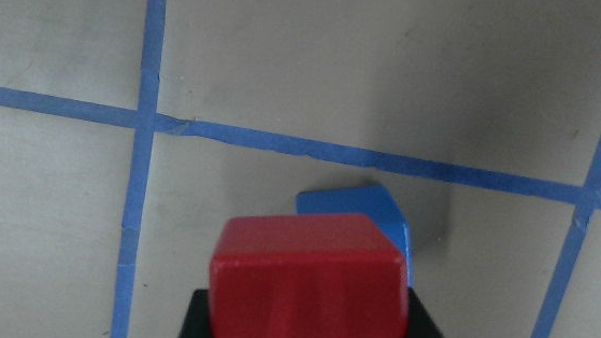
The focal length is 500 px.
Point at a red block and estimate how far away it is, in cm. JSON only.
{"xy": [309, 290], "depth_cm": 12.2}
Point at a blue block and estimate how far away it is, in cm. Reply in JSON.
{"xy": [373, 201], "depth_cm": 24.5}
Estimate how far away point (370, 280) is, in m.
0.12
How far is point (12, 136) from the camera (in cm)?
26.6
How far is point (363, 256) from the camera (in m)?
0.12
